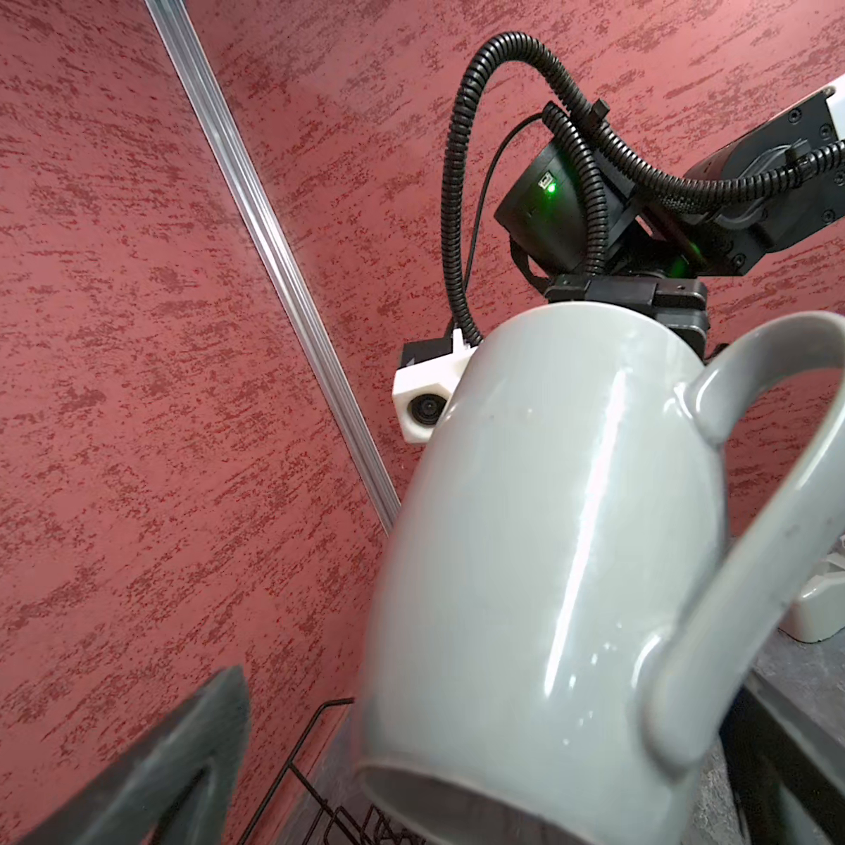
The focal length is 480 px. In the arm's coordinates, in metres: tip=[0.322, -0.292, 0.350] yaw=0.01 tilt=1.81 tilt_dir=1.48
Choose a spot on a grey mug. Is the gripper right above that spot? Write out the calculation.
Grey mug: at (541, 548)
Where the gripper would land: (476, 694)
Error right in the picture ~ 0.023 m
Error up in the picture ~ -0.008 m, ignoring height (the point only appears above the landing spot because of the viewpoint)
Picture right, in the arm's axes = (cos(yaw), sin(yaw)) = (cos(0.01), sin(0.01)) = (1.000, 0.010)
Picture up, in the arm's axes = (-sin(yaw), cos(yaw)) = (-0.010, 1.000)
Move = error right * picture right + error up * picture up = 0.023 * (1.000, 0.010) + (-0.008) * (-0.010, 1.000) = (0.023, -0.008) m
New position = tip + move = (0.322, -0.292) + (0.023, -0.008) = (0.345, -0.300) m
Distance to move = sqrt(0.023**2 + (-0.008)**2) = 0.024 m
Lined up (within 0.02 m)? 0.024 >= 0.02, so no
